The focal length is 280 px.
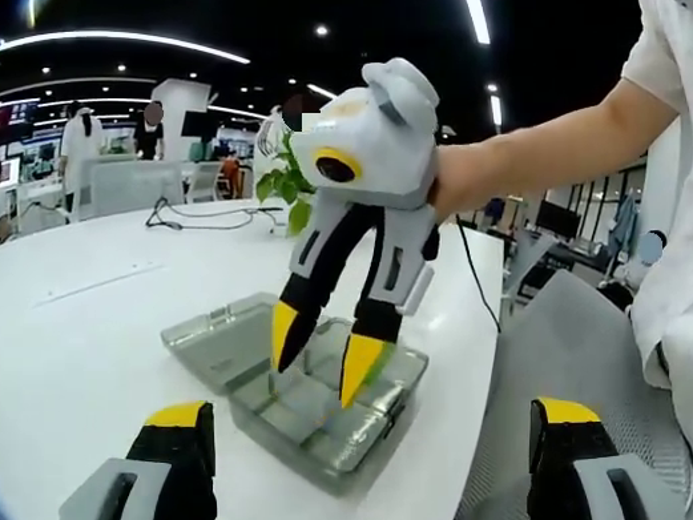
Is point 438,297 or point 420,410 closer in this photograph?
point 420,410

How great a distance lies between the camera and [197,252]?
21.95 inches

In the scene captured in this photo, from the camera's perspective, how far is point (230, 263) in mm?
529

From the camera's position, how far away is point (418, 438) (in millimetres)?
211

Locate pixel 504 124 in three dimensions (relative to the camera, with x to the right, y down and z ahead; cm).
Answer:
(282.1, -257.2, 412.1)

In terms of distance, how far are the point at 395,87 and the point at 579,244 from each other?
3869mm

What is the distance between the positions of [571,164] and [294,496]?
0.347 m

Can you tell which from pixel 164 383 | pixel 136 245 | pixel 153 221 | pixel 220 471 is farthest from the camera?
pixel 153 221

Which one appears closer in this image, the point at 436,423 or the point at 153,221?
the point at 436,423

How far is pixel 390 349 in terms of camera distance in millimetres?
151

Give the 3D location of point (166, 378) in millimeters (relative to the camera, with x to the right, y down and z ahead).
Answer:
(-185, 114, 223)

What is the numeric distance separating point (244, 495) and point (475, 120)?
5.651 meters

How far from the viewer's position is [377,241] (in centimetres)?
17.6

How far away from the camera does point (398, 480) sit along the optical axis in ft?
0.545

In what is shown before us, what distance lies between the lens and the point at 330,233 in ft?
0.621

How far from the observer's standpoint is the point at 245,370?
0.747 ft

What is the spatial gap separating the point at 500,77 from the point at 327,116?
4408 millimetres

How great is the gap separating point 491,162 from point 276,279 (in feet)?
1.323

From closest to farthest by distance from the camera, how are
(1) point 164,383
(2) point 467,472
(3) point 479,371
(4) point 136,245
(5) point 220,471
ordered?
(5) point 220,471 → (2) point 467,472 → (1) point 164,383 → (3) point 479,371 → (4) point 136,245

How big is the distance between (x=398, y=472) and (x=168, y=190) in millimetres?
1301

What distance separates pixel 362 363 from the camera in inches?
5.86

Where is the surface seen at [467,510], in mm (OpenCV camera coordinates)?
(94, 201, 142)

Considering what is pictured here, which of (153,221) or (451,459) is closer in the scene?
(451,459)
